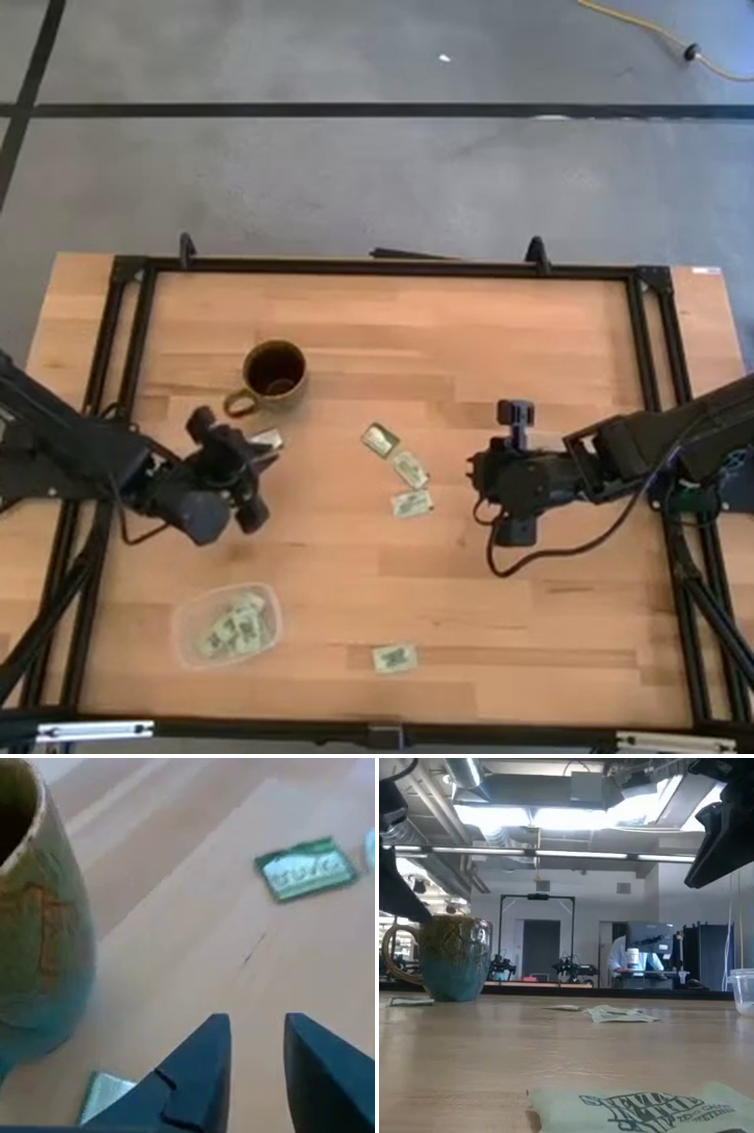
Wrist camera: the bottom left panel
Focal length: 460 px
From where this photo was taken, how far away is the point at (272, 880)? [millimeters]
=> 271
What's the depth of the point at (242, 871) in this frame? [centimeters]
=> 28.0
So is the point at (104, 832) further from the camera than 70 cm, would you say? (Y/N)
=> N.
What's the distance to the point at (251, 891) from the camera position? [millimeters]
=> 269
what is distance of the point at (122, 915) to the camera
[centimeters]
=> 26.6
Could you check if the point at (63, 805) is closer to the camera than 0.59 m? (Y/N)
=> Y.
